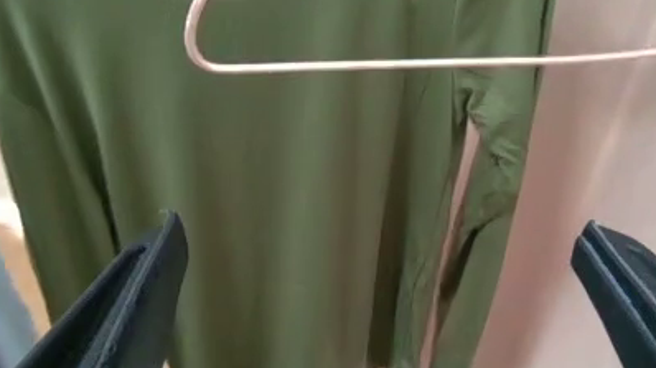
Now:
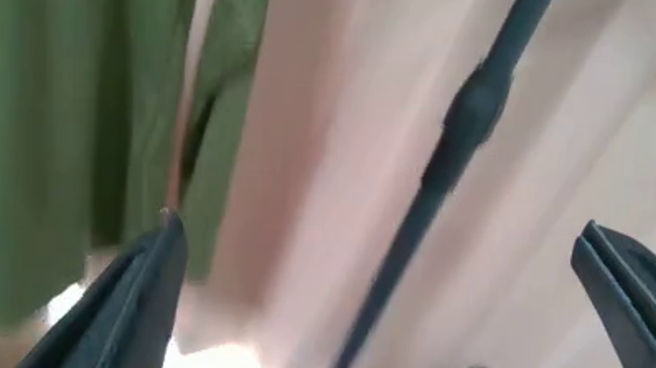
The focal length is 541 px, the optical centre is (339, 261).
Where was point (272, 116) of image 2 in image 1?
[517, 247]
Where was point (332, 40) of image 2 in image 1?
[581, 177]
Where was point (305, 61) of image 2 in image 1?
[552, 198]
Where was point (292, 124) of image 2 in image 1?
[538, 254]
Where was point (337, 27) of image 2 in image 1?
[586, 165]
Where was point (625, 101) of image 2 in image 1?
out of view
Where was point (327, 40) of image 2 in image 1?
[575, 178]
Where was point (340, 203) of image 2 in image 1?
[589, 329]
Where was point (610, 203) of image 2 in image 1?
out of view
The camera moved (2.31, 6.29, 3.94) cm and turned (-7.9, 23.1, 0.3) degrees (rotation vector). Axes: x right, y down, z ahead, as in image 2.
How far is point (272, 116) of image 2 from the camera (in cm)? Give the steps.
Match in image 1: (517, 247)
Lens distortion: small
Corrected for the turn = (517, 247) rotated by (7.9, -23.1, -0.3) degrees = (293, 173)
Shift in y = 173 - 116 = 57 px
Pixels from centre = 173 - 261 = -88 px
Depth = (focal length * move down - pixels from centre * move ahead) / shift = (541 * 6.29 - (-88) * 3.94) / 57 = (3402.89 - (-346.72)) / 57 = 3749.61 / 57 = 65.8 cm
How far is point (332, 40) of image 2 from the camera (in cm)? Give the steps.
Match in image 1: (581, 177)
Lens distortion: small
Corrected for the turn = (581, 177) rotated by (7.9, -23.1, -0.3) degrees = (351, 108)
Shift in y = 108 - 40 = 68 px
Pixels from centre = 108 - 261 = -153 px
Depth = (focal length * move down - pixels from centre * move ahead) / shift = (541 * 6.29 - (-153) * 3.94) / 68 = (3402.89 - (-602.82)) / 68 = 4005.71 / 68 = 58.9 cm
